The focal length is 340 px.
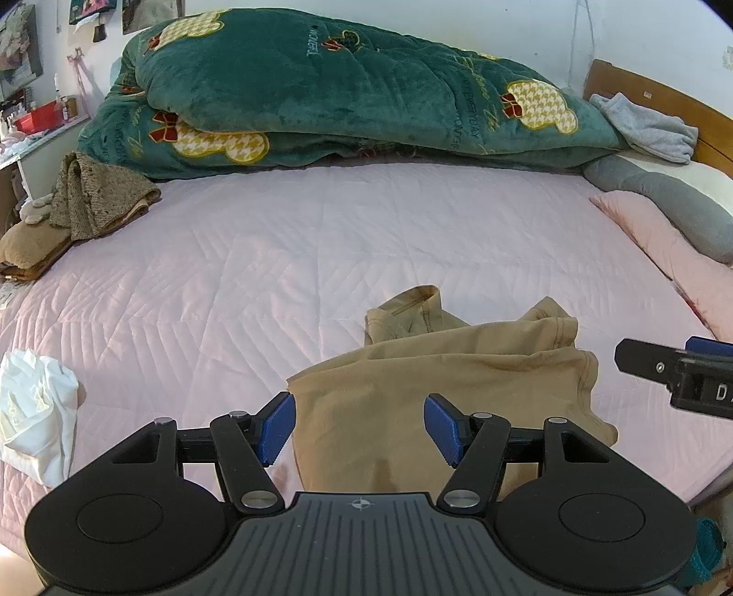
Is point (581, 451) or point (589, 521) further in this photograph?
point (581, 451)

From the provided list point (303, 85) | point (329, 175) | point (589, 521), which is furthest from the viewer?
point (329, 175)

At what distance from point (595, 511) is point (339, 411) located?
22.3cm

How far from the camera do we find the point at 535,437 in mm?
90

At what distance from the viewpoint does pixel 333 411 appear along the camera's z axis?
0.262m

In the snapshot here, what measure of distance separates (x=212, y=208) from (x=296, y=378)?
1.446 ft

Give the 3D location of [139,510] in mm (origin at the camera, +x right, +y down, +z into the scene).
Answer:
(-44, 37, 51)

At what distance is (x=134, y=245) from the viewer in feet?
1.579

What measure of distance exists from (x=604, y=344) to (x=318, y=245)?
430mm

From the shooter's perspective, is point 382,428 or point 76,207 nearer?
point 382,428

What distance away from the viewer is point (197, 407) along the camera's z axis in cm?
29.5

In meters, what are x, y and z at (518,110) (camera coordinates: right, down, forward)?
(0.401, -0.556, 0.715)

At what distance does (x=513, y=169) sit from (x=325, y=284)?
739mm

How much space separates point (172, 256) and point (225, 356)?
23.6 cm

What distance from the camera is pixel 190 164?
0.644 metres

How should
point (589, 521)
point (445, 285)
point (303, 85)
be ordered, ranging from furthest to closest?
1. point (303, 85)
2. point (445, 285)
3. point (589, 521)

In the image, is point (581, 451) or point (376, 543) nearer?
point (376, 543)

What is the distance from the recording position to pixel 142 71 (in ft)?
1.748

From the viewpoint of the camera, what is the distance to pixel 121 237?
0.501 meters

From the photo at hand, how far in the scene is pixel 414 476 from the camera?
0.233m

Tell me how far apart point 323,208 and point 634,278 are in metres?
0.610

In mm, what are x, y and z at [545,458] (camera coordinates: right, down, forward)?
(45, 33, 74)

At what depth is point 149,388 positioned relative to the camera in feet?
0.995
